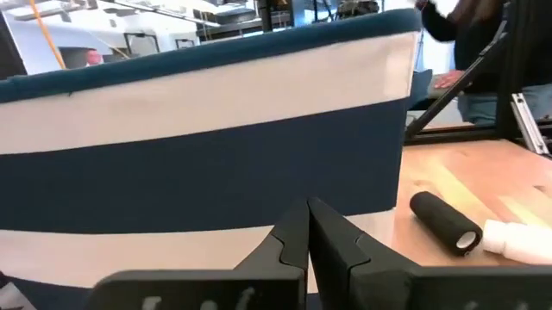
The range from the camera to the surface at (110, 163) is 16.5 centimetres.
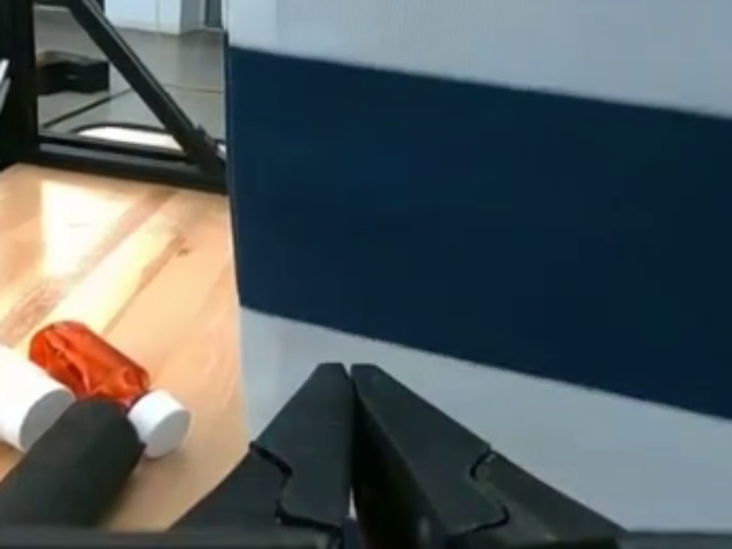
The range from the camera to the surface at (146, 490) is 31.8 centimetres.
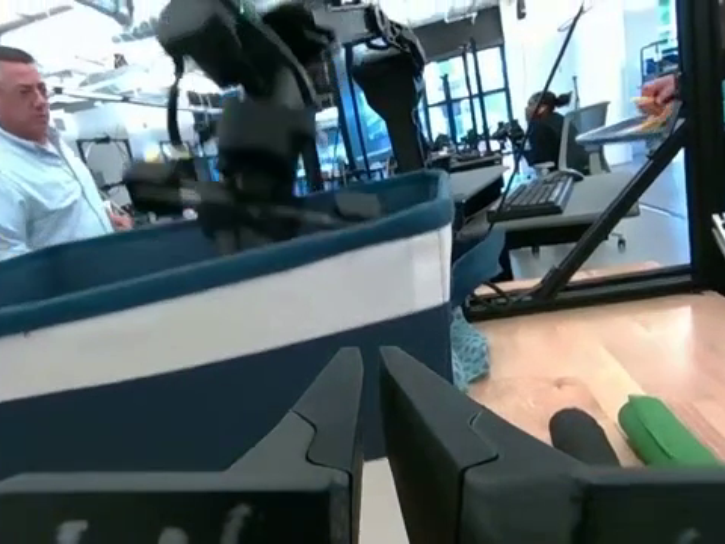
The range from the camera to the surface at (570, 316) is 73.6 centimetres.
